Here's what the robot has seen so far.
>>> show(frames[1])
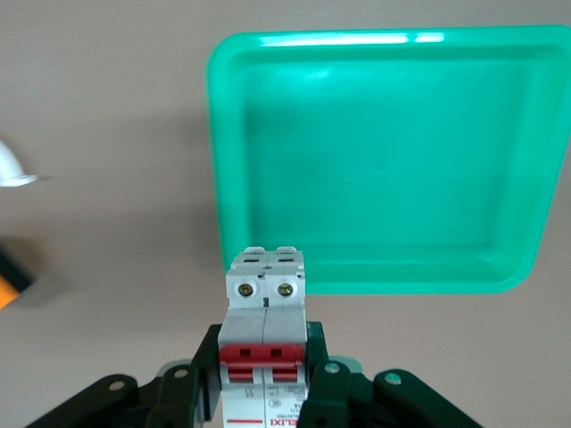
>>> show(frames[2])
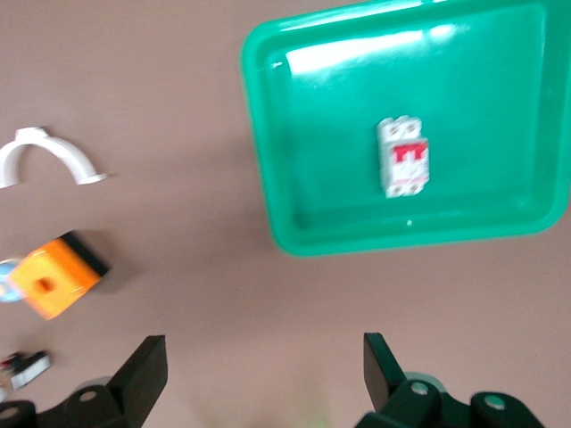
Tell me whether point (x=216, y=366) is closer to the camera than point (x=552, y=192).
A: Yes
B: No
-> B
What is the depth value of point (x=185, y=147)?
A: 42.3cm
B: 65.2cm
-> A
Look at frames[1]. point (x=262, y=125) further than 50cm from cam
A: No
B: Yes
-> A
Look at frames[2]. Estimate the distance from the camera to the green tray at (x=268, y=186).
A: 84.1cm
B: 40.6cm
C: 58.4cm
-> B
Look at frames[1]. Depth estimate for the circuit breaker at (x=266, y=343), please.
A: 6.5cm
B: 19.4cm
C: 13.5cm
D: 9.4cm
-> C
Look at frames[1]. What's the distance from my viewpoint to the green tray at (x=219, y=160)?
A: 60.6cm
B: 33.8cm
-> B
